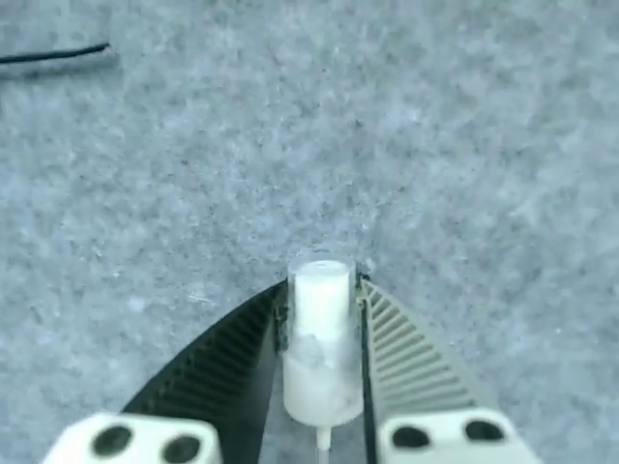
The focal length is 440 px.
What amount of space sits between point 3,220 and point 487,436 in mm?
173

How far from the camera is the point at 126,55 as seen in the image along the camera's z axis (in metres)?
0.150

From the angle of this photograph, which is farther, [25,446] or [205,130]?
[25,446]

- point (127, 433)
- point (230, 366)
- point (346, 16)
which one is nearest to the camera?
point (127, 433)

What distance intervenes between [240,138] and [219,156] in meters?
0.010

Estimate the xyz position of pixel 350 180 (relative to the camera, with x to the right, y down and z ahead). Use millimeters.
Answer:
(16, -19, 163)

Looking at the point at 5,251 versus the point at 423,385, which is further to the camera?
the point at 5,251

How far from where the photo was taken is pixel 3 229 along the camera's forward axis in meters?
0.163

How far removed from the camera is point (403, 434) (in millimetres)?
75

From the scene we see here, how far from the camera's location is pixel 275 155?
16.0cm

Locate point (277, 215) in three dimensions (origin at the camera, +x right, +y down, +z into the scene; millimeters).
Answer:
(-12, -6, 166)

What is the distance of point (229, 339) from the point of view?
10.6 cm

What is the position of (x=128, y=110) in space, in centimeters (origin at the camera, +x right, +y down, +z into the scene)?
(-6.4, -4.3, 15.5)

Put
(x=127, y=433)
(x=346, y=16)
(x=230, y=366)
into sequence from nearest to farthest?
(x=127, y=433) → (x=230, y=366) → (x=346, y=16)

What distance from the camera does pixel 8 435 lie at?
0.188 meters

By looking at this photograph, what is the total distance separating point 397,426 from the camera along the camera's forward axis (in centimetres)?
7.5

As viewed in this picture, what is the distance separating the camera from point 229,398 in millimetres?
90

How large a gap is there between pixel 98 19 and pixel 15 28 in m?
0.028

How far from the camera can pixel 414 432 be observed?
0.075 meters

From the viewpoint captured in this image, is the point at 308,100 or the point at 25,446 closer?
the point at 308,100

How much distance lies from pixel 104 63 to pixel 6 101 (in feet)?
0.124

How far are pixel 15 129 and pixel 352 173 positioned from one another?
0.397 ft

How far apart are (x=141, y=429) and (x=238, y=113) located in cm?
11.1
